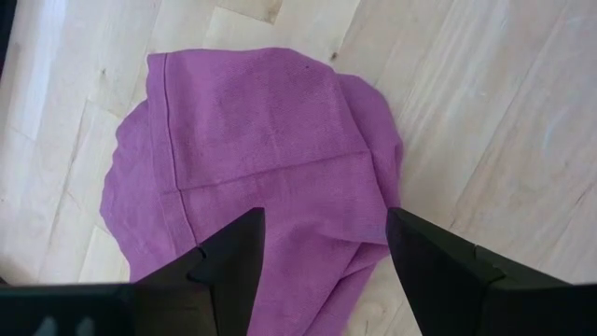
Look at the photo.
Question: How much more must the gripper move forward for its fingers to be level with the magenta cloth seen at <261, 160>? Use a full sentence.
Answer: Moving straight along its axis, the tool tip reaches the level of the magenta cloth seen at <261, 160> after 6.1 centimetres.

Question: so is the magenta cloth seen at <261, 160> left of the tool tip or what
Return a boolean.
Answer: true

